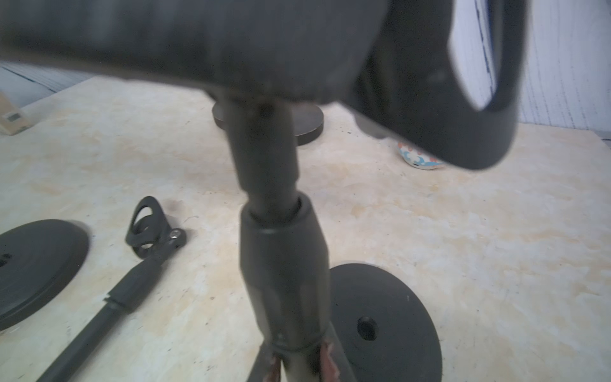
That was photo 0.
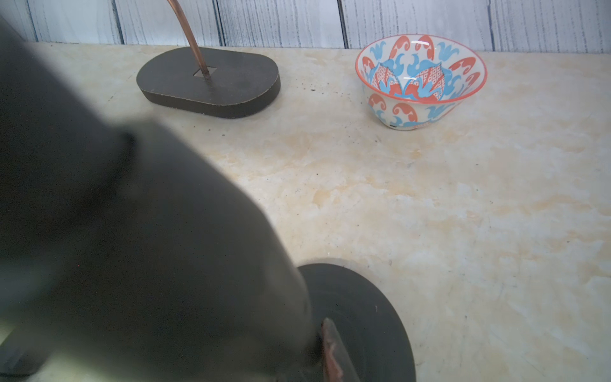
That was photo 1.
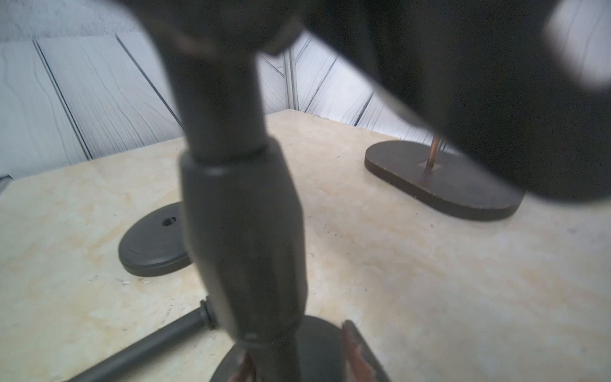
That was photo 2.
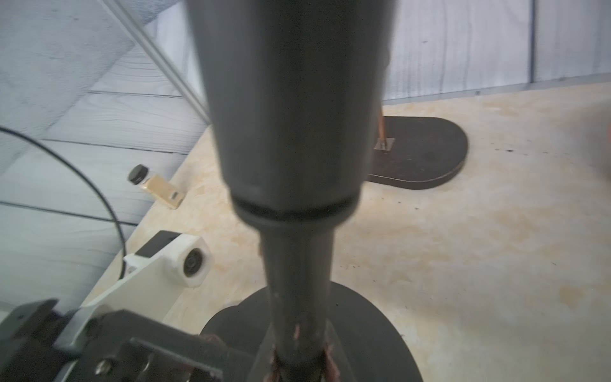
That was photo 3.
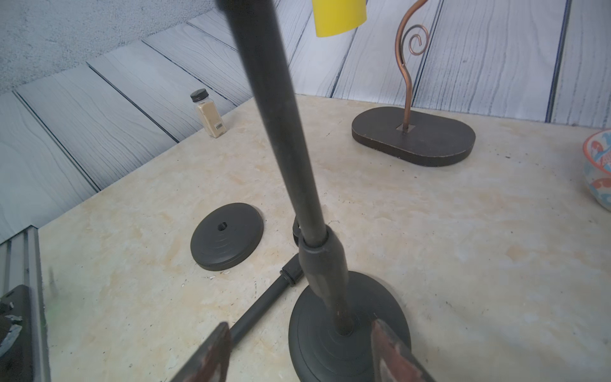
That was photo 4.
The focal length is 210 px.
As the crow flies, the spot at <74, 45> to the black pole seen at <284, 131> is 654 mm.
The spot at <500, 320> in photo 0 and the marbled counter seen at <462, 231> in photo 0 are 84 mm apart.
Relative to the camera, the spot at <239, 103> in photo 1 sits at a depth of 262 mm.
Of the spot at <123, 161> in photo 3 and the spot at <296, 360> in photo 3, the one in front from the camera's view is the spot at <296, 360> in photo 3.
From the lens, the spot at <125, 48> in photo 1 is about 411 mm away.
